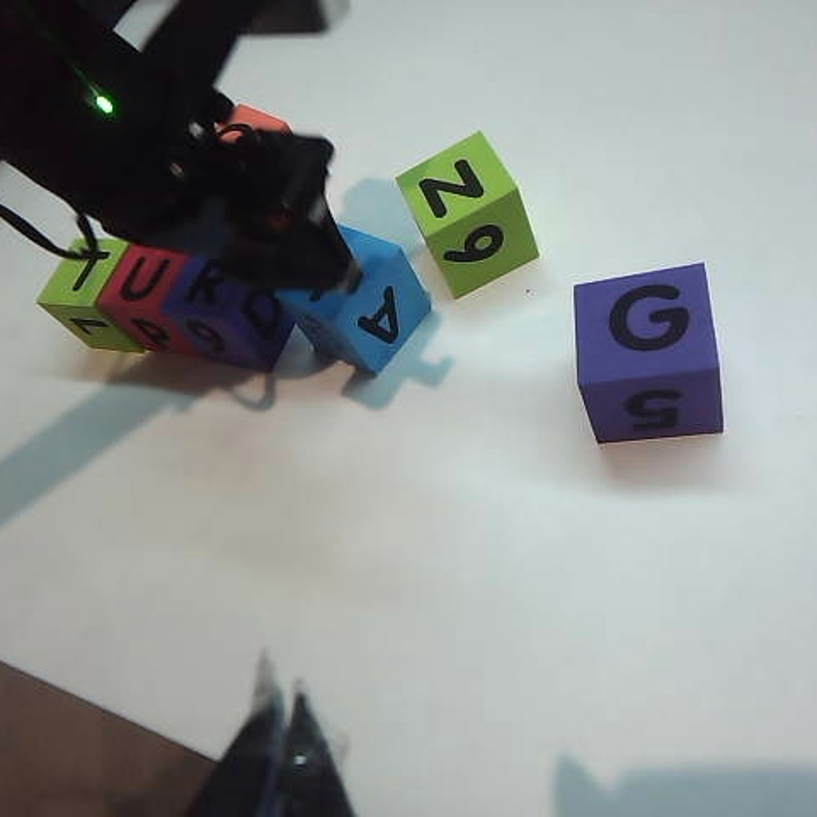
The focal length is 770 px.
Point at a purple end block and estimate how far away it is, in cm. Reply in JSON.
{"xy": [644, 327], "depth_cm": 30.3}
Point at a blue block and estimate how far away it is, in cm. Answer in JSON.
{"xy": [359, 327], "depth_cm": 38.3}
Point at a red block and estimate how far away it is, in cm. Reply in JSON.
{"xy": [140, 281], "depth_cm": 44.8}
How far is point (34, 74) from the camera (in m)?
0.245
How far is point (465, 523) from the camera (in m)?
0.347
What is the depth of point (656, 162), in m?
0.408
